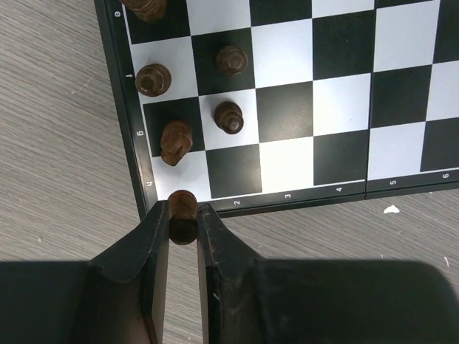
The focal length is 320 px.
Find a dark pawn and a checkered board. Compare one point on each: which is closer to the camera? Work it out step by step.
Dark pawn: at (151, 77), depth ≈ 15.1 cm
Checkered board: at (365, 93), depth ≈ 17.6 cm
Depths: 15.1 < 17.6
Closer to the camera: dark pawn
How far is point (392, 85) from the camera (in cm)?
17.5
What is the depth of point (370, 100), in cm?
17.7
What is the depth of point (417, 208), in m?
0.218
